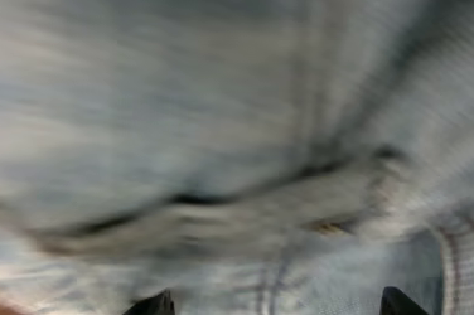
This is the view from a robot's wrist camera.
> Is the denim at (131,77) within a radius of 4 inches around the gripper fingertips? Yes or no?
yes
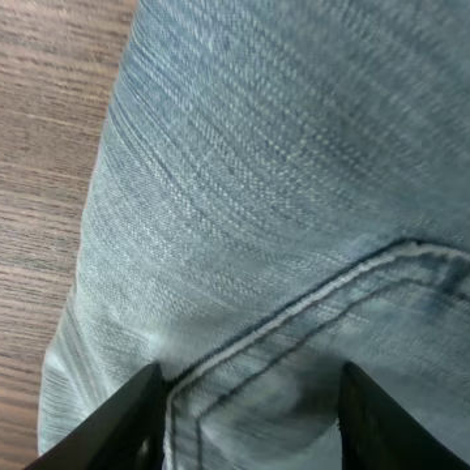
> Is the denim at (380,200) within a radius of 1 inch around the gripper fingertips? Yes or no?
no
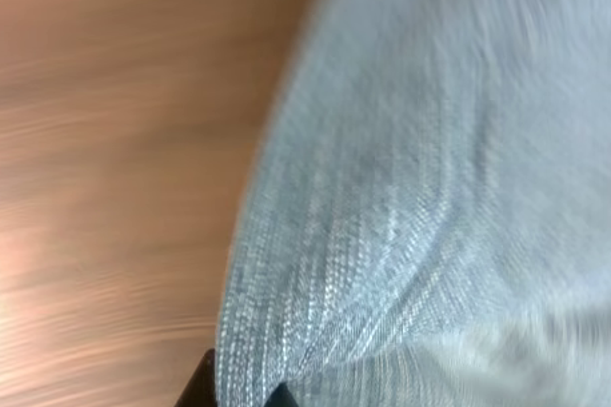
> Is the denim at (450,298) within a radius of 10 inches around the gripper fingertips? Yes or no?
yes
